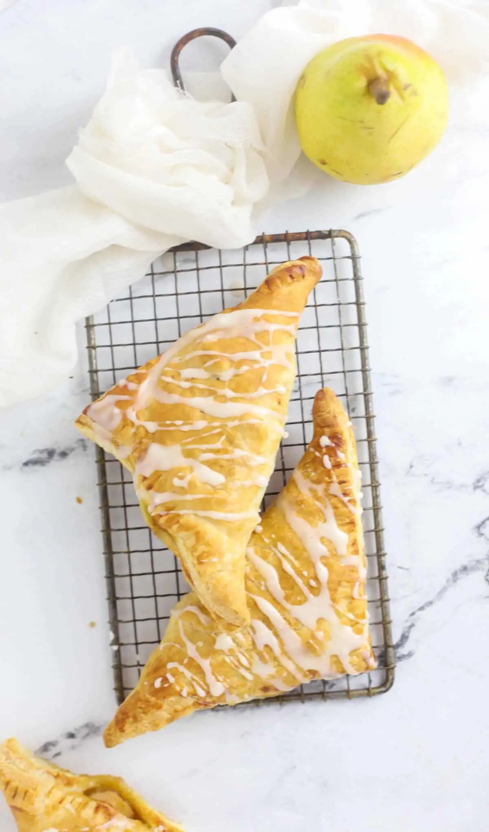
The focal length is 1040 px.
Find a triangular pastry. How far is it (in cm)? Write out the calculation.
Pixel: (210, 432)
Edge pixels: (188, 579), (278, 267)
Span in the image = √((278 - 188)² + (579 - 267)²) = 325 px
Physical span ≈ 14.4 cm
Depth = focal length · physical span / span in the image = 1040 · 14.4 / 325 = 46.1 cm
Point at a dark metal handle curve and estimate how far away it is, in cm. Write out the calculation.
Pixel: (188, 40)
Edge pixels: (171, 69), (223, 29)
Span in the image = √((223 - 171)² + (69 - 29)²) = 66 px
Physical span ≈ 3.1 cm
Depth = focal length · physical span / span in the image = 1040 · 3.1 / 66 = 48.8 cm
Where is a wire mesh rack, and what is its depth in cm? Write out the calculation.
Pixel: (318, 367)
Edge pixels: (258, 237), (262, 703)
Span in the image = √((262 - 258)² + (703 - 237)²) = 466 px
Physical span ≈ 23.0 cm
Depth = focal length · physical span / span in the image = 1040 · 23.0 / 466 = 51.3 cm
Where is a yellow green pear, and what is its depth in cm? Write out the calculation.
Pixel: (370, 108)
Edge pixels: (302, 148), (440, 68)
Span in the image = √((440 - 302)² + (148 - 68)²) = 160 px
Physical span ≈ 6.9 cm
Depth = focal length · physical span / span in the image = 1040 · 6.9 / 160 = 44.9 cm
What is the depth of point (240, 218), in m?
0.492
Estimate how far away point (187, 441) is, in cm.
46.0
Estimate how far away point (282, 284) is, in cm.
46.9
